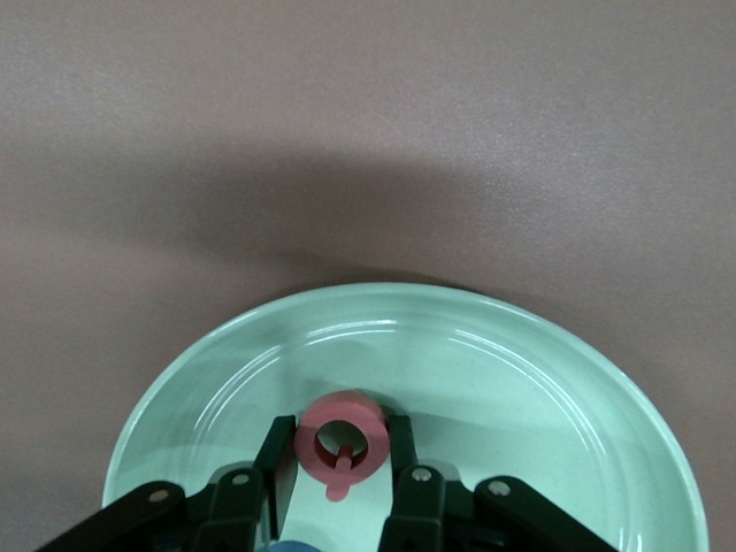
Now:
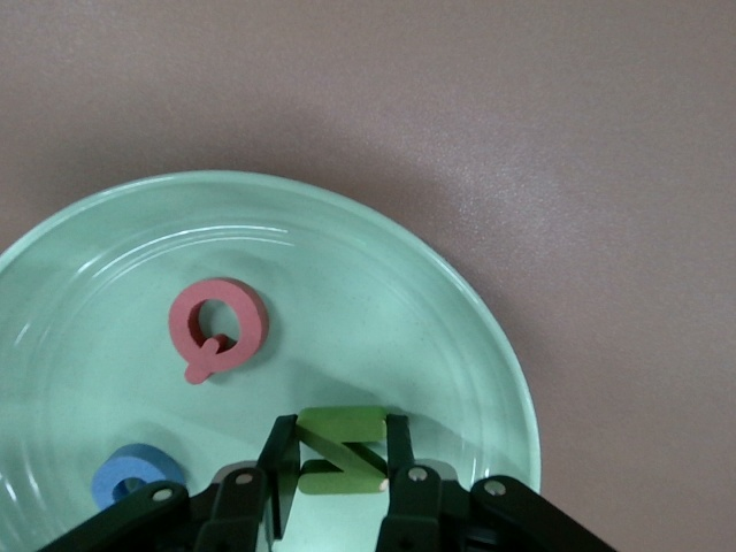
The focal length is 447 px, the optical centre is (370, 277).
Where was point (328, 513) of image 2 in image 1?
out of view
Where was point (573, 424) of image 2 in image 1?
[715, 439]
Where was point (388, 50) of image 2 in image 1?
[435, 120]
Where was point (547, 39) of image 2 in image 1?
[598, 64]
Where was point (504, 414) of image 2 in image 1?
[644, 453]
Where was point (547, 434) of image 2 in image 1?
[689, 453]
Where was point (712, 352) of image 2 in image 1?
out of view
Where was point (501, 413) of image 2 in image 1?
[641, 451]
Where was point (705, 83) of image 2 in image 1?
out of view
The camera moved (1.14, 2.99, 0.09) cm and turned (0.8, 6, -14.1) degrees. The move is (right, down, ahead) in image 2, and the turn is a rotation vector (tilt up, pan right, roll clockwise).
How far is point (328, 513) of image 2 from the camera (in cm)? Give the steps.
In image 1: out of view, so can't triangulate
Depth ~ 16.6 cm
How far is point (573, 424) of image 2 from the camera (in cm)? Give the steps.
In image 1: (715, 439)
Lens distortion: small
Corrected for the turn = (715, 439) rotated by (-0.8, -6, 14.1) degrees = (602, 504)
Shift in y = 504 - 424 = 80 px
Pixels from centre = 504 - 277 = 227 px
Depth = (focal length * move down - pixels from centre * move ahead) / shift = (447 * 2.99 - 227 * 0.09) / 80 = (1336.53 - 20.43) / 80 = 1316.1 / 80 = 16.5 cm
